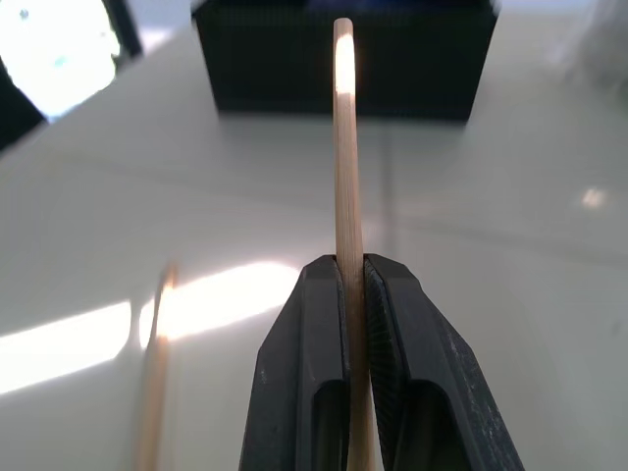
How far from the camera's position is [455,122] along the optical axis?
0.988 ft

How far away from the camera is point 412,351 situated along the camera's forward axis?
0.063m

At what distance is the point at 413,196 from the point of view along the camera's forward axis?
244 mm

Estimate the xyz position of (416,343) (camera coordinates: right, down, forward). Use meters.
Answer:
(0.017, 0.018, 0.064)

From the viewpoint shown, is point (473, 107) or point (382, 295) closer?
point (382, 295)

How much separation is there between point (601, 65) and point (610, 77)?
12 millimetres

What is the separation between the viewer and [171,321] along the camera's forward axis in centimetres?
19.0

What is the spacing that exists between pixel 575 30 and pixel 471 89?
13.3 centimetres

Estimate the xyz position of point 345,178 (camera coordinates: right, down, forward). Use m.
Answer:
(0.009, -0.016, 0.106)

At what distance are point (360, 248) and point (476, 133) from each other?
237 millimetres

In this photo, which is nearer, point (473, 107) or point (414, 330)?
point (414, 330)

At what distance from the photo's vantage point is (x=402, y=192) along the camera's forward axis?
0.247 meters

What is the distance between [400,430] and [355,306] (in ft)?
0.096

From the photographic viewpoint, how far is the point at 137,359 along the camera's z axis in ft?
0.580

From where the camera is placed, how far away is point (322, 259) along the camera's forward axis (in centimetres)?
9.4

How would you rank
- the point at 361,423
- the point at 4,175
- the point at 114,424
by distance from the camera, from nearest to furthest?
the point at 361,423 < the point at 114,424 < the point at 4,175

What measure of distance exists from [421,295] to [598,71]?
0.367 m

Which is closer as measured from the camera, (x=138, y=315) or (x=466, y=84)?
(x=138, y=315)

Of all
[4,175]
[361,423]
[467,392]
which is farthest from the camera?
[4,175]

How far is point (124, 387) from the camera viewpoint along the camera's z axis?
16.8 cm

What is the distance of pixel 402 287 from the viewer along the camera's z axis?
0.076 metres

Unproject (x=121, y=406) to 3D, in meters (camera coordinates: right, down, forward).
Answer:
(-0.082, 0.072, 0.162)

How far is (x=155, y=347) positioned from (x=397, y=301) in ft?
0.479
